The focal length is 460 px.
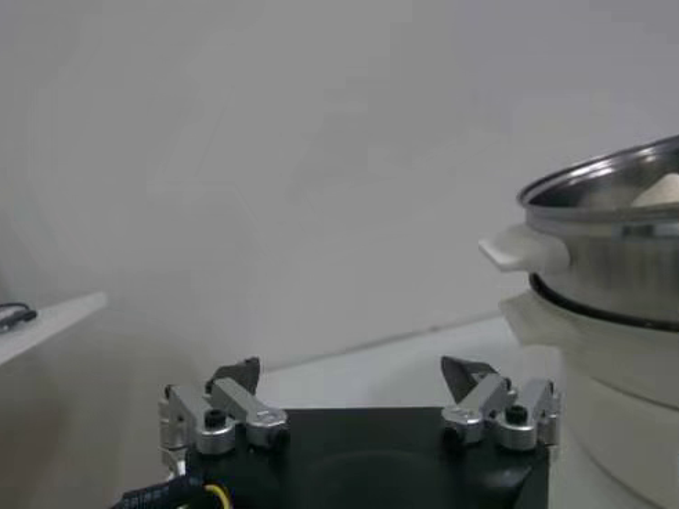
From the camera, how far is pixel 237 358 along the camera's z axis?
0.737 m

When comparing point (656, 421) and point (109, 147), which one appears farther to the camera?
point (109, 147)

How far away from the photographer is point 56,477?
798 mm

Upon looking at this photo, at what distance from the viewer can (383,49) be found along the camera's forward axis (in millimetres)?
628

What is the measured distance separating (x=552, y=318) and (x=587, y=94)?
1.431 ft

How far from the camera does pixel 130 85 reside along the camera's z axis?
2.128ft

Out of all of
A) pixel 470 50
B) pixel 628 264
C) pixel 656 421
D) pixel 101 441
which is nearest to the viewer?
pixel 628 264

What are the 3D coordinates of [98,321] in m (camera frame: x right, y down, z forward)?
(-0.395, 0.110, 0.730)

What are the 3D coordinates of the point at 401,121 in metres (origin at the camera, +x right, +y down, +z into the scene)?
(0.088, -0.189, 0.647)

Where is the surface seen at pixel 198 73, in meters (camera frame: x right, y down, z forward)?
(-0.201, -0.257, 0.642)

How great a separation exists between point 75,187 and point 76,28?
8.92 inches

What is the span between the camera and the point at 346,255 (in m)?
0.693

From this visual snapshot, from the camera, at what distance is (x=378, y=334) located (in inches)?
28.33

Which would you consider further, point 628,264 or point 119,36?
point 119,36

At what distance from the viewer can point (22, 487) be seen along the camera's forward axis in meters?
0.805

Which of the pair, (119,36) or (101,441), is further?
(101,441)

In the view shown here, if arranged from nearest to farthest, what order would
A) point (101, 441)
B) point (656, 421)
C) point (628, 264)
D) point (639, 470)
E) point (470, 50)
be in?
point (628, 264)
point (656, 421)
point (639, 470)
point (470, 50)
point (101, 441)

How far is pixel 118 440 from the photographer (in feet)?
2.549

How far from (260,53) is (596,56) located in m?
0.458

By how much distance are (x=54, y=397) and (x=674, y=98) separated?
1.061m

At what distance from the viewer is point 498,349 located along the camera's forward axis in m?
0.599

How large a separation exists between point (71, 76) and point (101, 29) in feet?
0.268

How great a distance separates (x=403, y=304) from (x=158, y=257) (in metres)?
0.389
